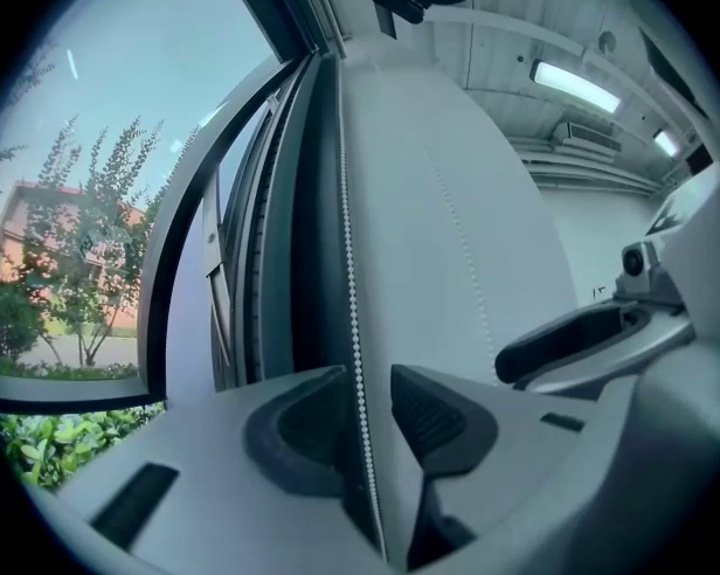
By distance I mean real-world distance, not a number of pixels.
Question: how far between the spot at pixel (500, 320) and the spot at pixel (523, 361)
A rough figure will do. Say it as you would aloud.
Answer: six centimetres

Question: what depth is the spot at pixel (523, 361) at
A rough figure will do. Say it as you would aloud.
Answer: eight centimetres

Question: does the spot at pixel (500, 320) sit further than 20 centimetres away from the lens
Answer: nope

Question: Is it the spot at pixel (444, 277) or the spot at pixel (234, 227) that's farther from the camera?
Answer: the spot at pixel (234, 227)

